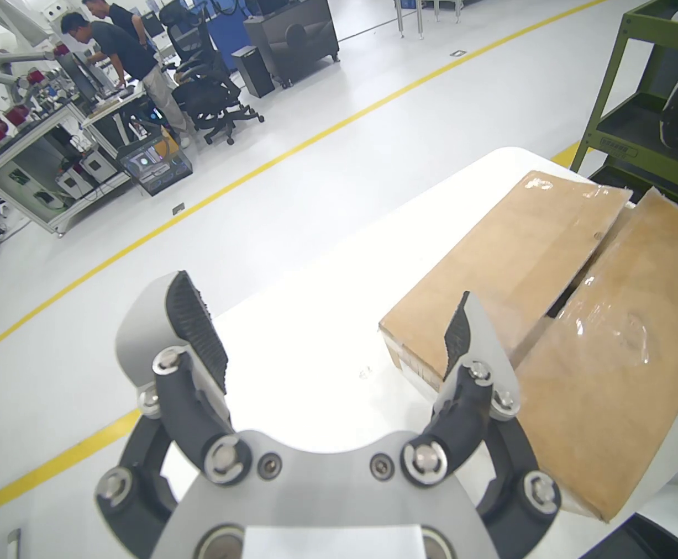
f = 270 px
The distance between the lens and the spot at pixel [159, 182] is 2456 millimeters.
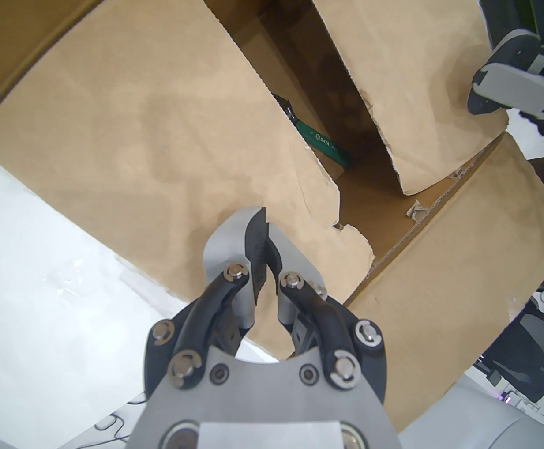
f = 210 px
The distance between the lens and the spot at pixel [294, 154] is 132 millimeters.
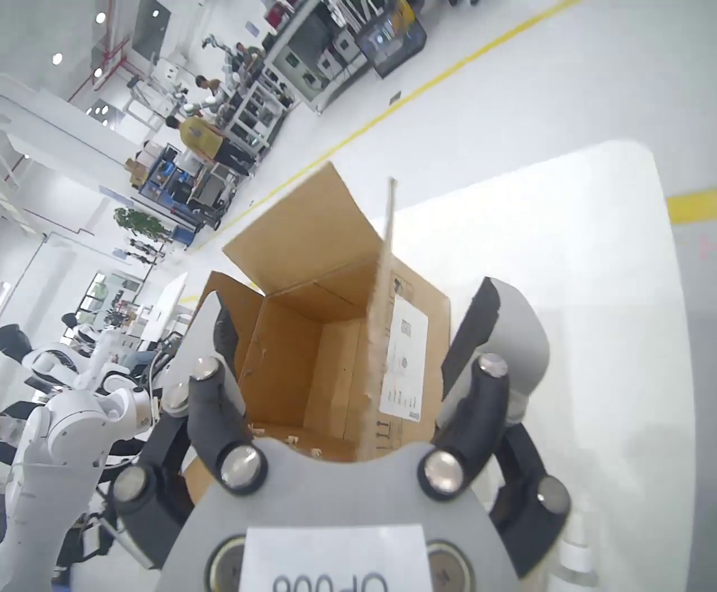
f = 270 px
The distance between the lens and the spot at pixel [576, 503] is 225 millimeters.
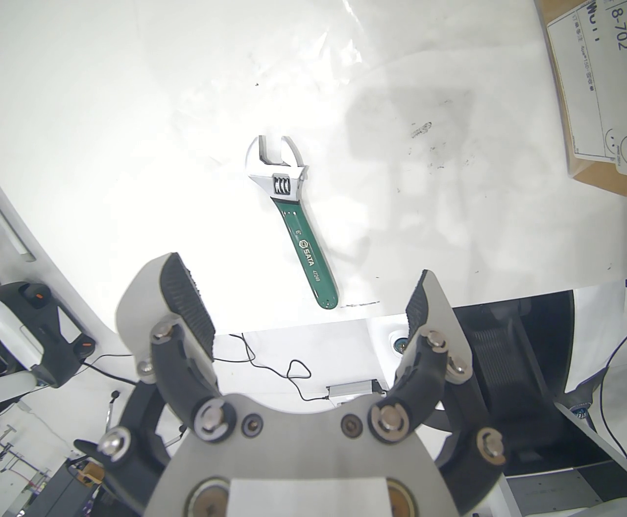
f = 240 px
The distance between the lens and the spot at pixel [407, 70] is 132 millimeters.
